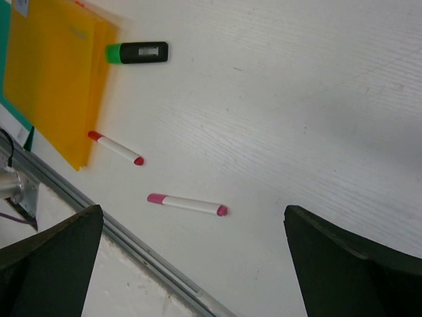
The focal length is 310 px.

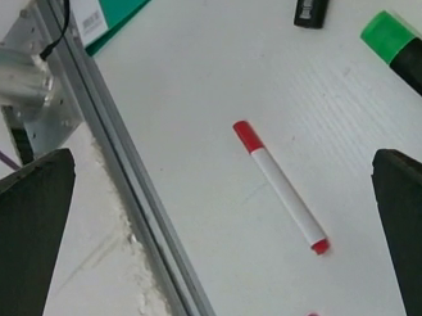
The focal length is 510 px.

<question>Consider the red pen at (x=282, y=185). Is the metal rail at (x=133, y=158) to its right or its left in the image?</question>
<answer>left</answer>
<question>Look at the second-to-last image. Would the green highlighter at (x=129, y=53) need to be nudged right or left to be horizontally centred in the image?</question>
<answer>right</answer>
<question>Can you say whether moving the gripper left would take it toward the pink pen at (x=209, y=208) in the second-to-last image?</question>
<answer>No</answer>
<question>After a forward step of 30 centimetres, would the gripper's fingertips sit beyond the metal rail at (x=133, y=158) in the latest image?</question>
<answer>Yes</answer>
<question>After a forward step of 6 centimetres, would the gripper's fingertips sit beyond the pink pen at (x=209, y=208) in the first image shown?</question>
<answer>No</answer>
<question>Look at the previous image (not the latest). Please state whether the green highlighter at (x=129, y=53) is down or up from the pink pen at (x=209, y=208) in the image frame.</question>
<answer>up</answer>
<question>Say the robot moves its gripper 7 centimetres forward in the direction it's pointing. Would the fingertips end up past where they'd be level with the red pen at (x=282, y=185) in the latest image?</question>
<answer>No</answer>
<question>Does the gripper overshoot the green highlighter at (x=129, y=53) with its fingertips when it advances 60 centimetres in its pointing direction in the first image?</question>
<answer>Yes</answer>
